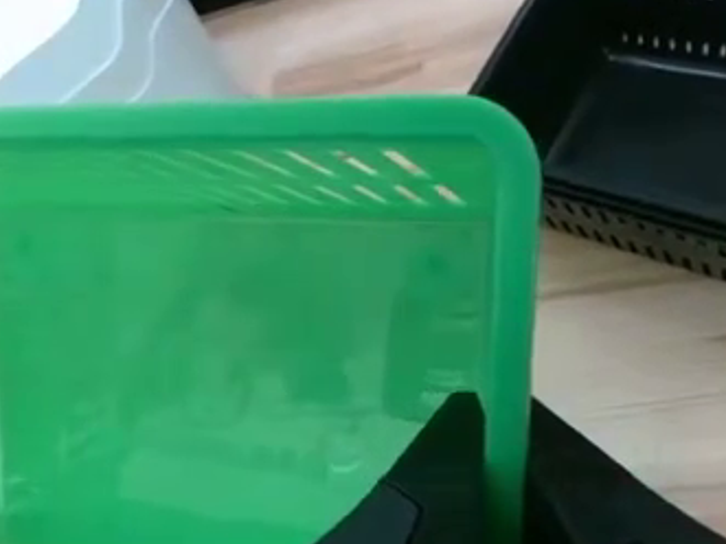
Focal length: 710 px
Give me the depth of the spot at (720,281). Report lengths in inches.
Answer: 10.6 in or so.
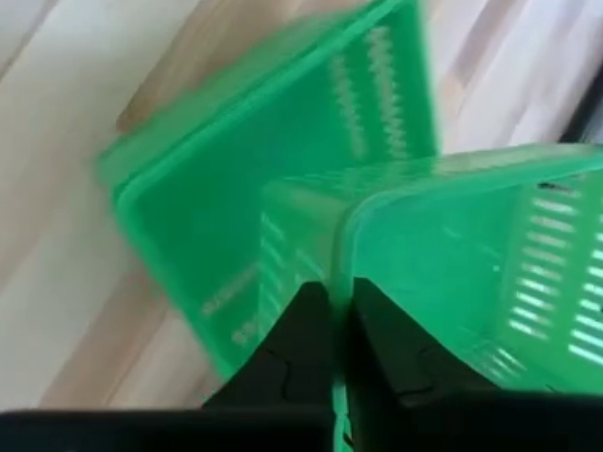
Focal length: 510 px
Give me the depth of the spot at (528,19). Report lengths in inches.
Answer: 17.2 in or so.
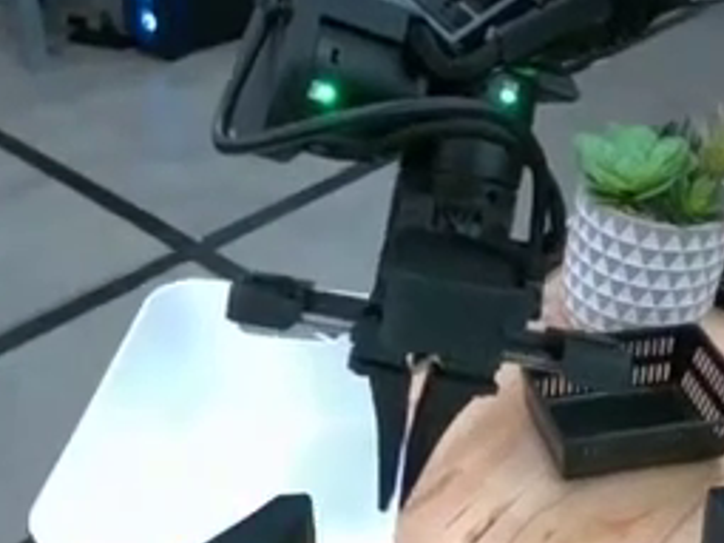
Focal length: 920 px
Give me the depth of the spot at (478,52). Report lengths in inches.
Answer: 15.0 in or so.
